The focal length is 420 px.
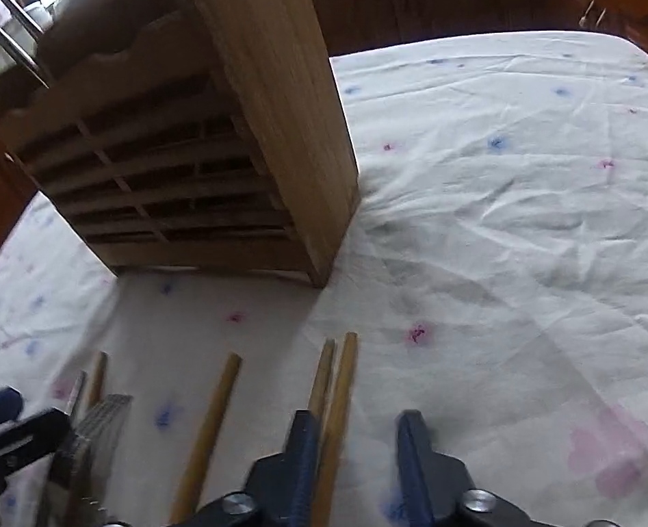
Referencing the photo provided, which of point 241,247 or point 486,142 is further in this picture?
point 486,142

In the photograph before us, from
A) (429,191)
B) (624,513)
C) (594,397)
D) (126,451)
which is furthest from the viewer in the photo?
(429,191)

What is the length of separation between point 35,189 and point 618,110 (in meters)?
1.364

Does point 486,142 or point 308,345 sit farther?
point 486,142

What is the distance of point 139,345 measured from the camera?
180 millimetres

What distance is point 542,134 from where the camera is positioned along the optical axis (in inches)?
7.71

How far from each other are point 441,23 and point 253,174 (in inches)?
41.70

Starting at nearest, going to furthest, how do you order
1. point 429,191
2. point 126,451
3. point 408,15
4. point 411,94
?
point 126,451
point 429,191
point 411,94
point 408,15

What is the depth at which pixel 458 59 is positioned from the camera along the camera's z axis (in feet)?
0.929

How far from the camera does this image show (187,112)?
0.122m

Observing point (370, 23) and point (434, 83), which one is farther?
point (370, 23)

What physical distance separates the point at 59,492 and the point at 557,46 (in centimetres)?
43.1

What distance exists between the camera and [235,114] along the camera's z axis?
0.118 metres

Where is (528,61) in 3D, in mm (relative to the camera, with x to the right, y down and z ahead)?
(146, -155, 261)

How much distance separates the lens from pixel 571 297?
130 mm

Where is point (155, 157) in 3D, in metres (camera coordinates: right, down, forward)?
(-0.061, -0.040, 0.143)

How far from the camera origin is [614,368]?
10.8 centimetres

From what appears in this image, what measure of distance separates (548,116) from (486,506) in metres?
0.215

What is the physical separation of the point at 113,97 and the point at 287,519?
135mm

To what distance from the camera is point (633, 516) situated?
77 millimetres

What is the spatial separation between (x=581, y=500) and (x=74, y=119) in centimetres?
21.3

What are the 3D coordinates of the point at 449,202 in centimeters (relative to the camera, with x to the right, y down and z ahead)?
(5.5, -2.8, 18.0)

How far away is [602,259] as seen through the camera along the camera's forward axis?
136mm
